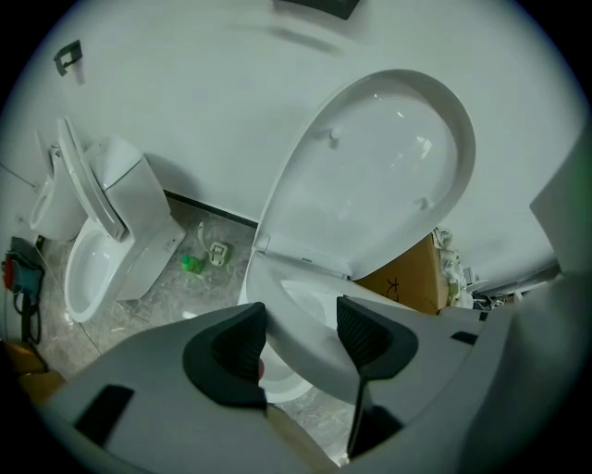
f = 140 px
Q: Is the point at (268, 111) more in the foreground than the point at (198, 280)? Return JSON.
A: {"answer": true}
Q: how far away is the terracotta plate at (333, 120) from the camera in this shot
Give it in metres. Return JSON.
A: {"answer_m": null}
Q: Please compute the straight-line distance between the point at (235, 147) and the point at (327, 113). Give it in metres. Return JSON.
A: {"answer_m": 0.384}
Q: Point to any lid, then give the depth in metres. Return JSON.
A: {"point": [370, 177], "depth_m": 0.235}
